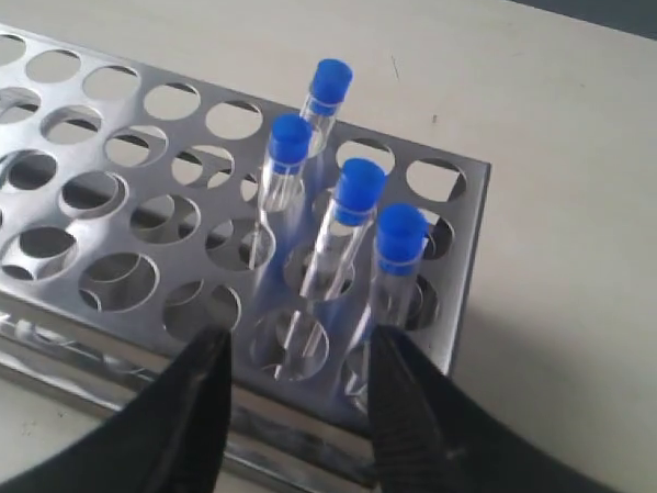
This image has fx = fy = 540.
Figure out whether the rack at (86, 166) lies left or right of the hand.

left

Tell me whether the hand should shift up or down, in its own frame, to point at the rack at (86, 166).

up

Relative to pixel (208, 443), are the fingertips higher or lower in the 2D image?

higher

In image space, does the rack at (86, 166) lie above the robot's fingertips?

yes

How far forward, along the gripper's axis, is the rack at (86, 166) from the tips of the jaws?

2.8in

